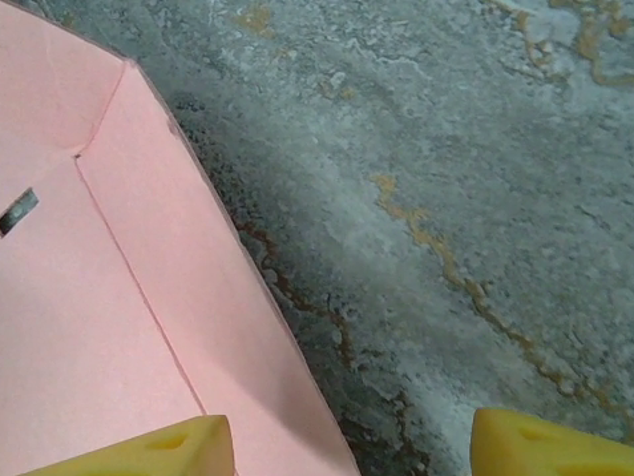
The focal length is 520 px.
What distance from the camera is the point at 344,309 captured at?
0.113 m

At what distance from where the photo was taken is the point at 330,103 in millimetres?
110

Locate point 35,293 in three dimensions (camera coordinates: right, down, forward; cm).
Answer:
(-7.8, 1.5, 14.8)

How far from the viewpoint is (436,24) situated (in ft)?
0.327

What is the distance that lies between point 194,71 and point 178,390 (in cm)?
7.8

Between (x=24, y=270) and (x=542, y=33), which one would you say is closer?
(x=542, y=33)

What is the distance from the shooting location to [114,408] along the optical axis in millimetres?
141

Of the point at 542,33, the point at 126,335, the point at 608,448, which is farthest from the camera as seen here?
the point at 126,335

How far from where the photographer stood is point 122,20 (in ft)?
0.422

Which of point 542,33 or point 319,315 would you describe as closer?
point 542,33

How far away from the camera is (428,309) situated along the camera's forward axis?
0.106 metres

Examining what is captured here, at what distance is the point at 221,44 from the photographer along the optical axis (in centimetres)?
11.9

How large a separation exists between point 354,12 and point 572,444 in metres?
0.088

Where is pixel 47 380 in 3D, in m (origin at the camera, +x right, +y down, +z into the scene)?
(-0.076, 0.041, 0.150)

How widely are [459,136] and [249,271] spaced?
5.1 centimetres

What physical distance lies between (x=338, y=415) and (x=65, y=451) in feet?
0.282

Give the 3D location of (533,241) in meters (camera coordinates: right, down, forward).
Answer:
(0.041, 0.001, 0.097)

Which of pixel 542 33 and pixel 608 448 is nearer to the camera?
pixel 608 448

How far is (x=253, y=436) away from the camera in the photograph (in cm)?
12.1

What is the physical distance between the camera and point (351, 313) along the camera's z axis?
0.371 feet

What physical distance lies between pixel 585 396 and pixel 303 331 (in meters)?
0.059

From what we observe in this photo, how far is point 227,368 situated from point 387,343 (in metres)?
0.038

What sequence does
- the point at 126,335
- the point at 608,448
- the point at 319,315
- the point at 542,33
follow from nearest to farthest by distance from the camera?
the point at 608,448 → the point at 542,33 → the point at 319,315 → the point at 126,335
